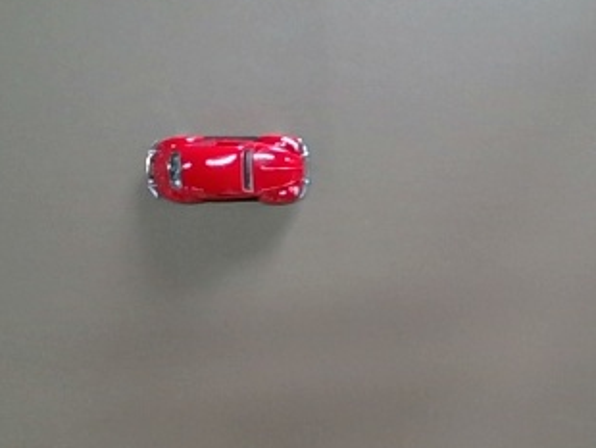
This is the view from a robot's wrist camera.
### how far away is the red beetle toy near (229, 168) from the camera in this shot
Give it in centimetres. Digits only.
49.5

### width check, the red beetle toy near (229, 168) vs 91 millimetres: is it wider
No

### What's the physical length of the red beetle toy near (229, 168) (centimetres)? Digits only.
11.1

